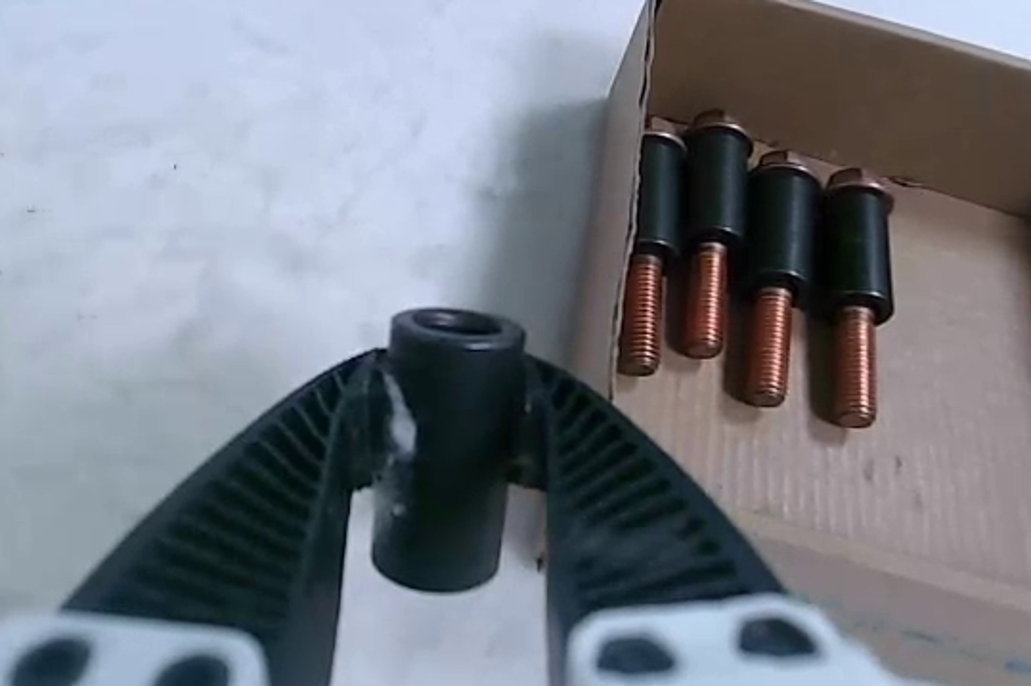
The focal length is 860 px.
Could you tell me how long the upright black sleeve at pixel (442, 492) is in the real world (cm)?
4 cm.
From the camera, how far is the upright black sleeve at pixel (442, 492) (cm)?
12 cm.
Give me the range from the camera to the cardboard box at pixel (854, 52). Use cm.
23 cm.
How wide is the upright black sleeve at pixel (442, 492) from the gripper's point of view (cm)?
2 cm.
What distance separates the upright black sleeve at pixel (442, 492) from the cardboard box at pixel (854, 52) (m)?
0.18 m.
